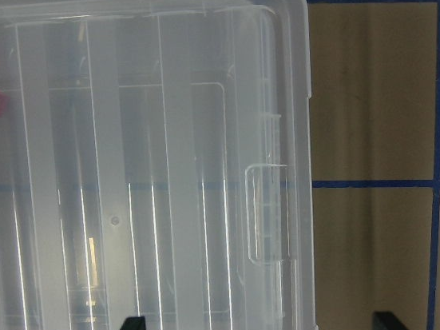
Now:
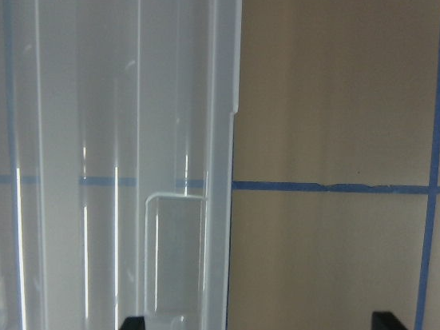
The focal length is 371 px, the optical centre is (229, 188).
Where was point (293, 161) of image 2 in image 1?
out of view
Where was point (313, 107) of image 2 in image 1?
out of view
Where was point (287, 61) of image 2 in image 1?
out of view
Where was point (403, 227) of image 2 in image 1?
out of view
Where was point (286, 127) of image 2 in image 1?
out of view
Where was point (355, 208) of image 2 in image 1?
out of view
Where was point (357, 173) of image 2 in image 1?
out of view
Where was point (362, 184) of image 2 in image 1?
out of view
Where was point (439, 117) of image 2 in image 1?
out of view
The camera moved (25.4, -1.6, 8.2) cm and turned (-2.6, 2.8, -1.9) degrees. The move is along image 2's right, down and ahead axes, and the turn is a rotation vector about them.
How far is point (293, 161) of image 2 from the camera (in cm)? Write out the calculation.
In image 1: out of view, so can't triangulate
Depth ≈ 42.4 cm
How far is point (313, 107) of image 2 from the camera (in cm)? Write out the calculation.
In image 1: out of view, so can't triangulate
Depth ≈ 41.6 cm
